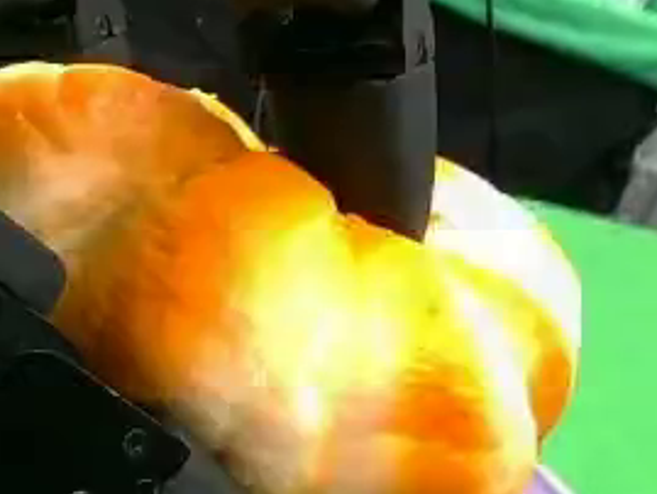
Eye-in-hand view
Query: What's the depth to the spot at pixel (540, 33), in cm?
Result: 86.3 cm
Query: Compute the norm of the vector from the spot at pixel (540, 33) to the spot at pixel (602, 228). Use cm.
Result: 35.5 cm
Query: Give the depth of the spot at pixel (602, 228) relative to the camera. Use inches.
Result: 22.1 in
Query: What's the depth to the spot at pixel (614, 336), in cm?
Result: 42.6 cm
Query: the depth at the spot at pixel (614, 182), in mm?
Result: 951 mm
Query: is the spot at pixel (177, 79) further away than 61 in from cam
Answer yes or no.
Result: No
